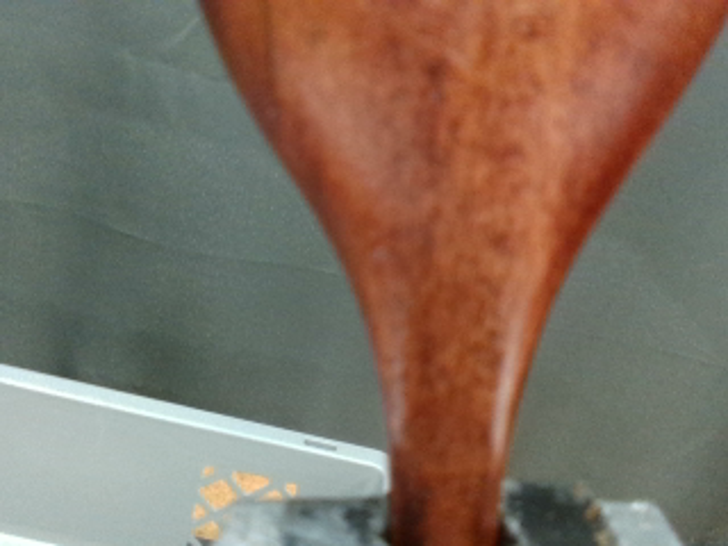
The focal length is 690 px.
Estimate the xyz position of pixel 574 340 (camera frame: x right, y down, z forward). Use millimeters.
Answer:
(165, 57, 581)

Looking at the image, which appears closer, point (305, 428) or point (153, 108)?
point (153, 108)

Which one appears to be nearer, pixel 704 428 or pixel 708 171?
pixel 708 171

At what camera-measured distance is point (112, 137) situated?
50.8cm

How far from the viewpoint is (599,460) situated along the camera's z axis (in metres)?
0.633

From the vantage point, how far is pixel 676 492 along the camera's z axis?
0.649 m

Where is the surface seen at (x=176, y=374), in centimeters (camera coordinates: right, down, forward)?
(-17.0, 8.8, 59.6)

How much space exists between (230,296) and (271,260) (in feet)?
0.158

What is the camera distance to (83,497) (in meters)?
0.442

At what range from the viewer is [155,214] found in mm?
533

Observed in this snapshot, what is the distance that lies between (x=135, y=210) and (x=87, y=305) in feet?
0.320

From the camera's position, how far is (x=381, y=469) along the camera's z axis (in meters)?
0.429

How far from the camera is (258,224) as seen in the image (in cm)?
53.5

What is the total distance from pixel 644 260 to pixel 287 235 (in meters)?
0.281

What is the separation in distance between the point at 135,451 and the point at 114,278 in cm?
17.8

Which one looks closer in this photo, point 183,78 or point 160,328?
point 183,78

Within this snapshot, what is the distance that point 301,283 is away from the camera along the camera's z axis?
557mm

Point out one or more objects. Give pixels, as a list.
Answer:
- spoon (456,228)
